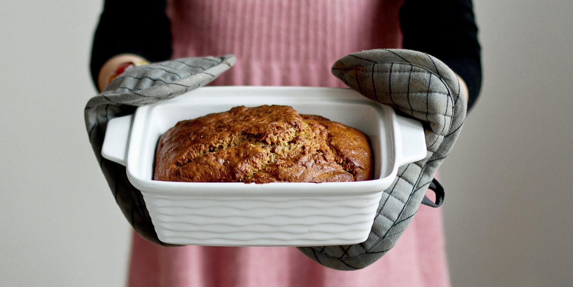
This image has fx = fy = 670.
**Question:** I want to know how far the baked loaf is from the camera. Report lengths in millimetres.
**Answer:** 611 mm

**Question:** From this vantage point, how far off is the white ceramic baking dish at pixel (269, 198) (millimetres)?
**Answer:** 559 mm

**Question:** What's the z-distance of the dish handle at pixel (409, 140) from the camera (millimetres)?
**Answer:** 598 mm

